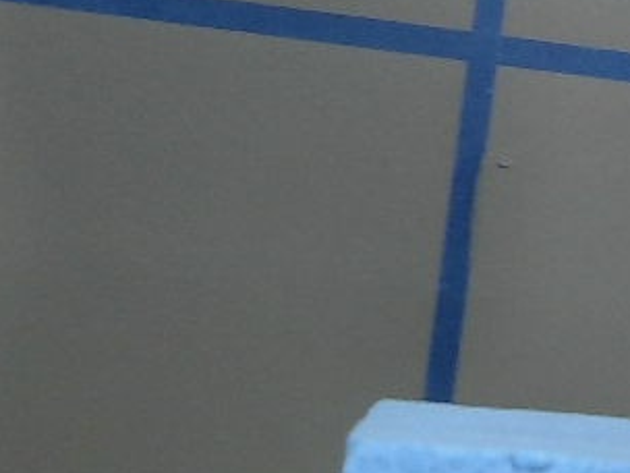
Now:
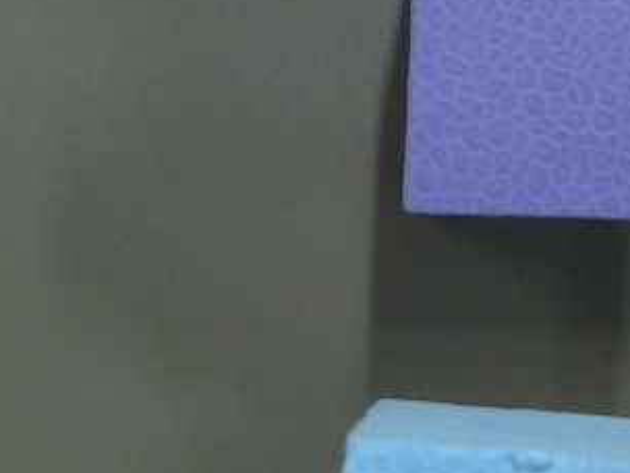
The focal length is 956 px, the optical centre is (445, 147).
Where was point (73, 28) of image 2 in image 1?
out of view
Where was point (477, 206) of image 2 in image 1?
out of view
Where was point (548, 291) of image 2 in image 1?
out of view
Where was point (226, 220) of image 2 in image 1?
out of view
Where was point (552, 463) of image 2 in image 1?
moved
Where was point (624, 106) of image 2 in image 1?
out of view
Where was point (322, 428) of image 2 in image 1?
out of view
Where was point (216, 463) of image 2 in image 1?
out of view
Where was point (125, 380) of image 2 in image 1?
out of view
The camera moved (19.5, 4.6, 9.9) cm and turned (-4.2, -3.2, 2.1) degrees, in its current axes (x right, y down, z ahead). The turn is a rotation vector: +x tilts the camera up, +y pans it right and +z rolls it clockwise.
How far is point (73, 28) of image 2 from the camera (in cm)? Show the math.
Match in image 1: out of view, so can't triangulate
Depth ≈ 21.8 cm
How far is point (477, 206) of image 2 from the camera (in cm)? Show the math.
Match in image 1: out of view, so can't triangulate
Depth ≈ 16.1 cm
